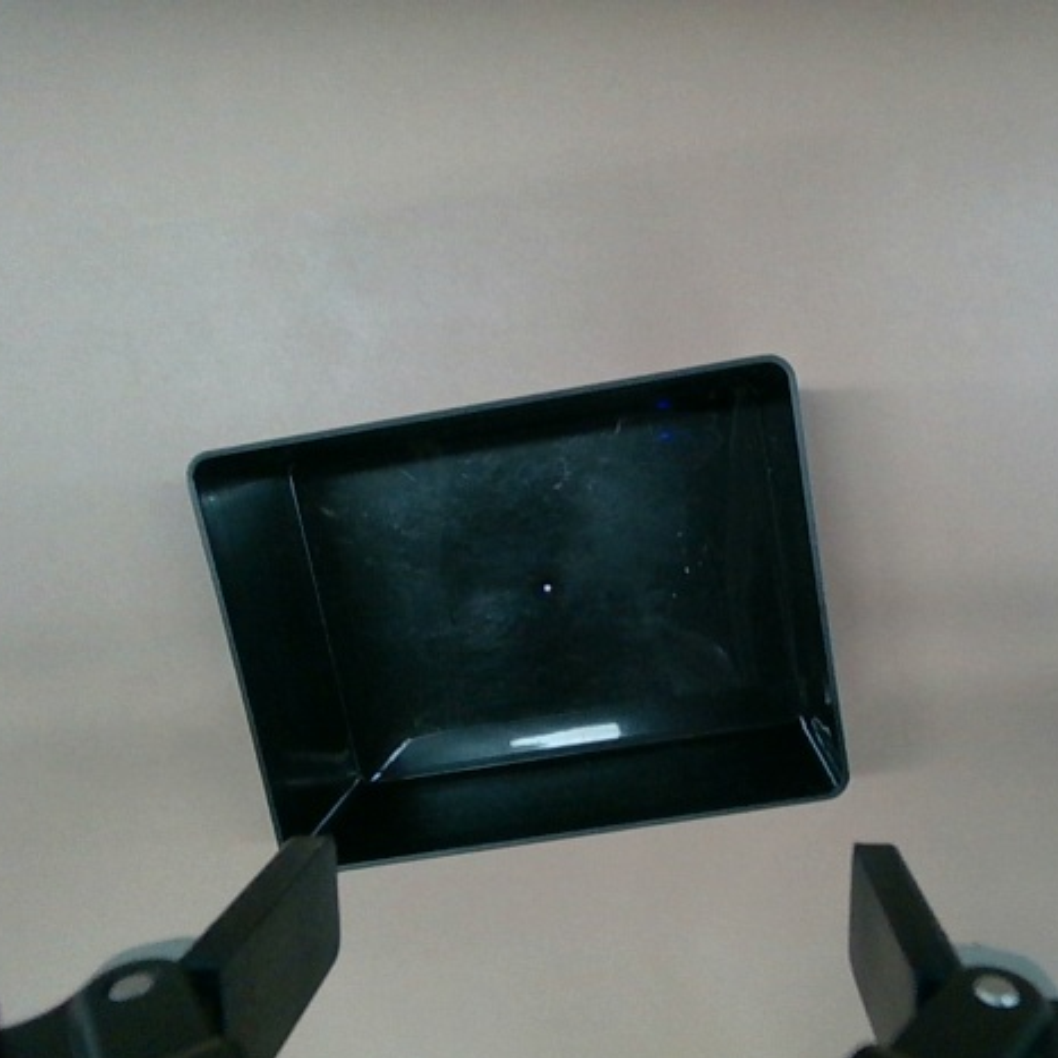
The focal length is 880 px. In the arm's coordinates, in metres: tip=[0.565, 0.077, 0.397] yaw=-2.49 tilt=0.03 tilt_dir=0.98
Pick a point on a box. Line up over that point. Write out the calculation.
Box: pixel (522, 621)
Going straight down, the gripper lands at: (656, 563)
Error right in the image ≈ -0.087 m
Error up in the image ≈ -0.038 m
Image right, in the arm's axes = (cos(yaw), sin(yaw)) = (cos(-2.49), sin(-2.49)) = (-0.795, -0.606)
Image up, in the arm's axes = (-sin(yaw), cos(yaw)) = (0.606, -0.795)
Move = error right × image right + error up × image up = -0.087 × (-0.795, -0.606) + (-0.038) × (0.606, -0.795) = (0.046, 0.083) m
Goal = tip + move = (0.565, 0.077) + (0.046, 0.083) = (0.611, 0.160) m
Distance to move = √(0.046² + 0.083²) = 0.095 m
Lined up already (within 0.02 m)? 0.095 ≥ 0.02, so no
